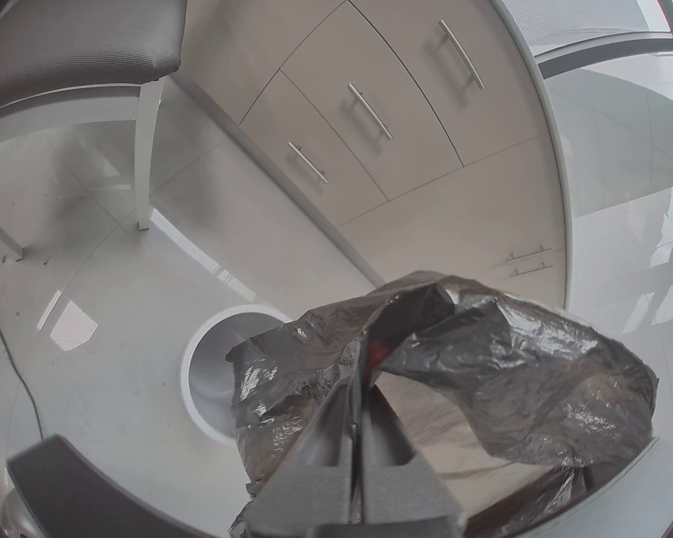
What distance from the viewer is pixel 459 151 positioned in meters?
0.418

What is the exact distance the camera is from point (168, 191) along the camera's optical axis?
48.8 centimetres

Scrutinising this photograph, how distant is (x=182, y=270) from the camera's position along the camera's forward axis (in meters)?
0.484

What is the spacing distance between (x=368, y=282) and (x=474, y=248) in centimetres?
49.8

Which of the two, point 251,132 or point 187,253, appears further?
point 251,132

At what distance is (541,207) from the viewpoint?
1.356 ft

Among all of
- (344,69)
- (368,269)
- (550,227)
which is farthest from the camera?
(368,269)

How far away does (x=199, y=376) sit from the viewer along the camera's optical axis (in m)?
0.440

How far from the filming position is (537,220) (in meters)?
0.442

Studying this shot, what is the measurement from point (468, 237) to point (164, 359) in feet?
2.810

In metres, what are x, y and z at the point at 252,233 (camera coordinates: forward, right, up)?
(0.648, -0.260, 0.108)

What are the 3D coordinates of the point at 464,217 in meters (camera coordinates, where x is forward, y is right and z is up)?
(0.538, 0.353, 0.144)

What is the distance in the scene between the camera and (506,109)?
30.4cm

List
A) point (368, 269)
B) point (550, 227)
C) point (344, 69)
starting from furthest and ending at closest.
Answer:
point (368, 269)
point (550, 227)
point (344, 69)

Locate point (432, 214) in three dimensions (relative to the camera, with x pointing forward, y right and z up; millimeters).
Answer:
(572, 271, 156)

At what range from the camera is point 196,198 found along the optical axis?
54.1 centimetres

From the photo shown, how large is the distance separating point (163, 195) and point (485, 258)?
37.74 inches

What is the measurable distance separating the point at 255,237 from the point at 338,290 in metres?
0.367

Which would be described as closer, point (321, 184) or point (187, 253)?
point (187, 253)

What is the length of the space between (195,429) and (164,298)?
318 millimetres

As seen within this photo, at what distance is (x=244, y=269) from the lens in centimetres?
60.5

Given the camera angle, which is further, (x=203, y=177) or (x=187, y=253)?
(x=203, y=177)

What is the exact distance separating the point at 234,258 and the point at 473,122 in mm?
683
